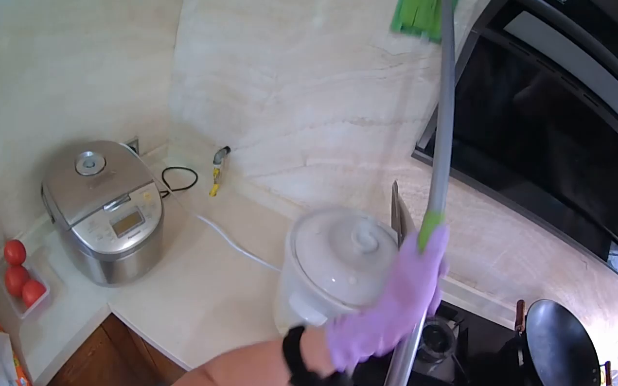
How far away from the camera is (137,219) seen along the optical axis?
56.4 centimetres

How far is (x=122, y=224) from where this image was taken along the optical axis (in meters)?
0.53

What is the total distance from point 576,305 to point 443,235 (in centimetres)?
96.7

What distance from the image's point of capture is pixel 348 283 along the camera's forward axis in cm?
47.8

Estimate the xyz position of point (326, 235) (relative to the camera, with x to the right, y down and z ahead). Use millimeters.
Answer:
(32, 77, 545)

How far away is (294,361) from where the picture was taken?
274mm

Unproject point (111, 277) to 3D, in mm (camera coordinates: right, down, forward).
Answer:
(-485, 193, 590)

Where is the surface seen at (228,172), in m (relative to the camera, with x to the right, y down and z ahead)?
(-0.280, -0.075, 1.017)

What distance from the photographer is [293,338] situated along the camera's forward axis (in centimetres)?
28.9

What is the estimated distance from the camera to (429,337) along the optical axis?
26.04 inches

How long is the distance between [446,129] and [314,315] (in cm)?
35.7

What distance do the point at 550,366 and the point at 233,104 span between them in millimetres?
1296

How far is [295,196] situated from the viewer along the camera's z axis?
97.1cm

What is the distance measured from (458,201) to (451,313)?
13.07 inches

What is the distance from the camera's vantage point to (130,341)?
0.73 meters

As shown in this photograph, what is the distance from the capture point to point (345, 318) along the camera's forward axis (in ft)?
0.90
